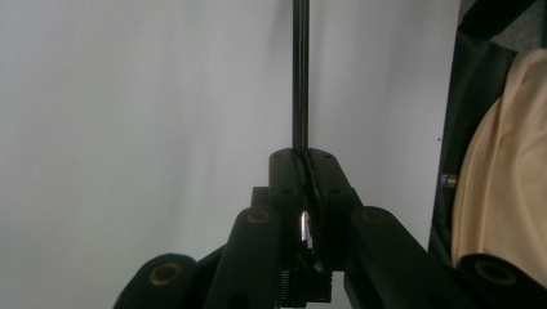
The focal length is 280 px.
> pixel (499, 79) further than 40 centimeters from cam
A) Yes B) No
B)
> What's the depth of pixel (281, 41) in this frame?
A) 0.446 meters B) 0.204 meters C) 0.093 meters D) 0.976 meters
B)
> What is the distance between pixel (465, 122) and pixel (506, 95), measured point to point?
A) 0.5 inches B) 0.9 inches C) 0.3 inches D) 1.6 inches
D)
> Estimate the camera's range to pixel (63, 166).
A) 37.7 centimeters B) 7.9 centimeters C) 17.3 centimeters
C)
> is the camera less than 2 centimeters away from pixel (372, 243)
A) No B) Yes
A)
